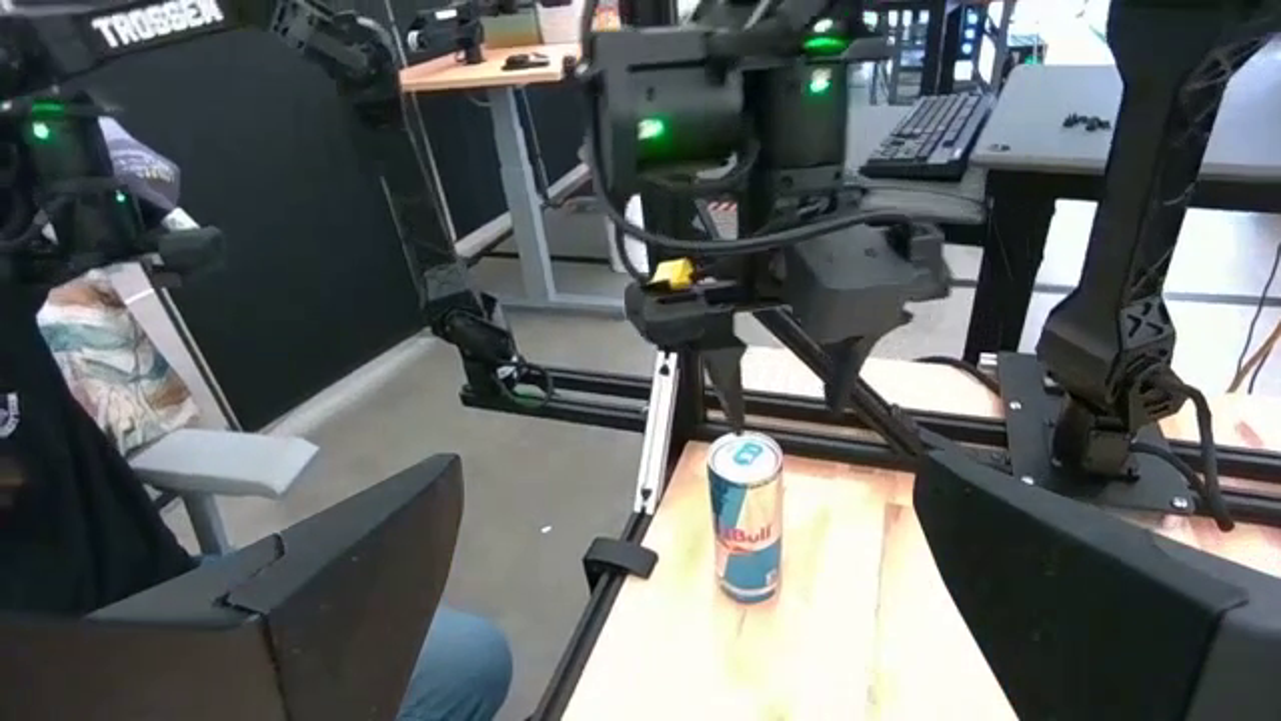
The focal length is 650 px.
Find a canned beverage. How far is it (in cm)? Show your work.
Location: (745, 457)
Endpoints: (713, 517), (781, 517)
Size in pixels = 781 − 713 = 68 px
True size ≈ 4.9 cm
Distance from the camera = focal length × true size ÷ size in pixels = 650 × 4.9 ÷ 68 = 46.8 cm
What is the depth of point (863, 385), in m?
0.58
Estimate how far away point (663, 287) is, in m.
0.34
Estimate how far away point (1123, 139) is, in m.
0.43
